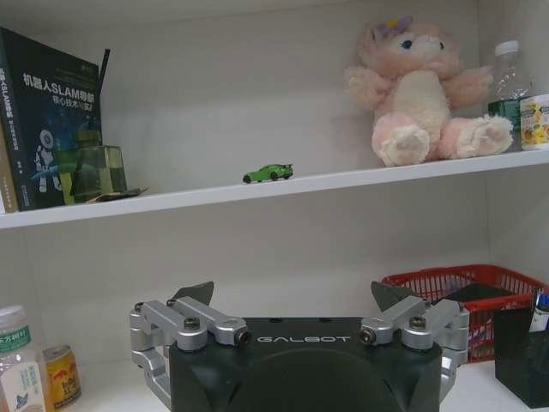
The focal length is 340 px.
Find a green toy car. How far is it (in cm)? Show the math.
Location: (267, 173)
Endpoints: (243, 177), (292, 169)
Span in the image = √((292 - 243)² + (177 - 169)²) = 50 px
True span ≈ 7.9 cm
Distance from the camera = focal length · true span / span in the image = 340 · 7.9 / 50 = 53.7 cm
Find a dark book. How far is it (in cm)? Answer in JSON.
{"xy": [57, 116], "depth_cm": 55.4}
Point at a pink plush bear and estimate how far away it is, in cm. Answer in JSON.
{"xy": [425, 94], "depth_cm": 55.1}
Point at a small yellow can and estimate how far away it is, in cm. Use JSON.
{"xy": [60, 375], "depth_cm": 57.2}
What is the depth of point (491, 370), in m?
0.544
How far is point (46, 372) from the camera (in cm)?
52.2
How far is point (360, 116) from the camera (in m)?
0.679
